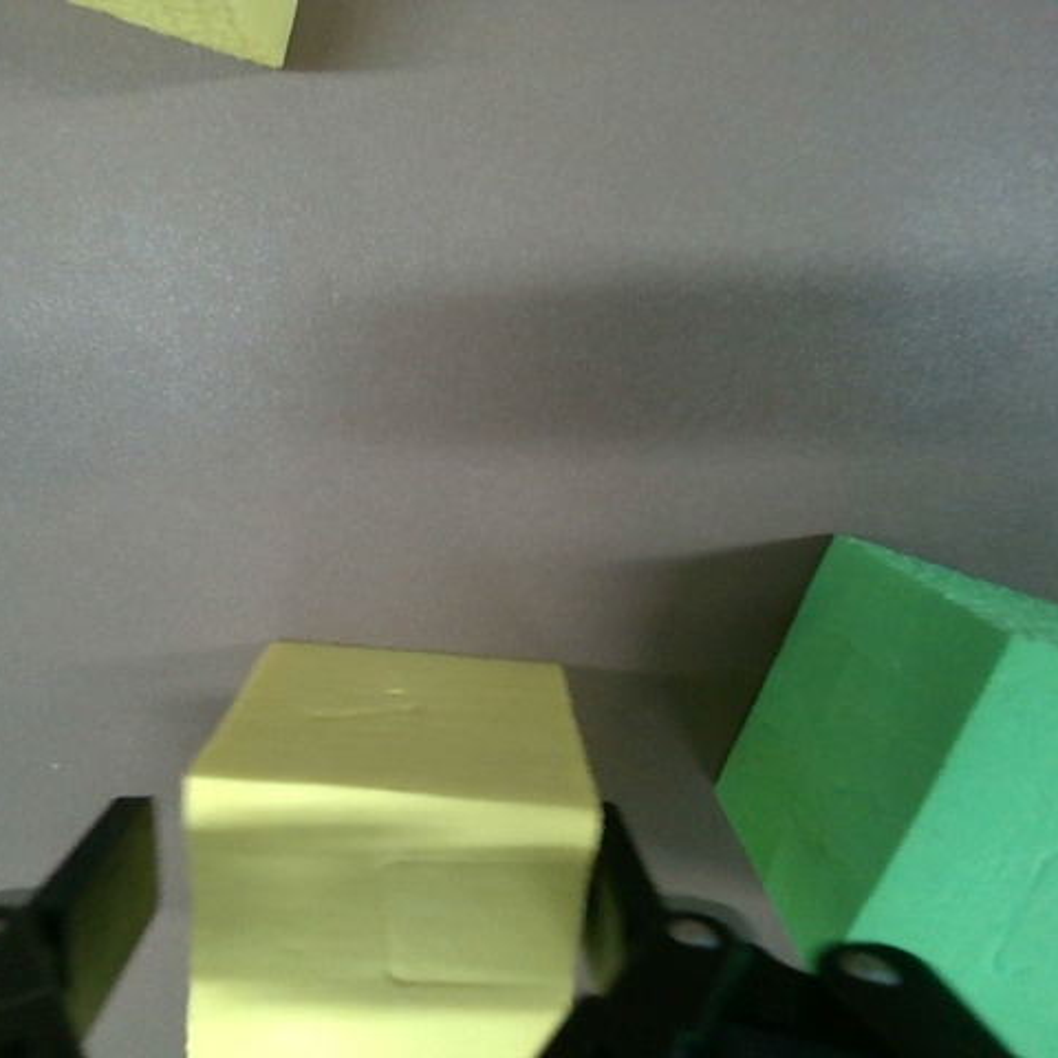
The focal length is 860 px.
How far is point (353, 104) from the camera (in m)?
0.160
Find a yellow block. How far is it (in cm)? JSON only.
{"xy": [393, 810], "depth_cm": 12.2}
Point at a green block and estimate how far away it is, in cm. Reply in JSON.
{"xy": [918, 787], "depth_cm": 12.3}
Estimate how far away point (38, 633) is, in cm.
18.9
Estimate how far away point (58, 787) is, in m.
0.198
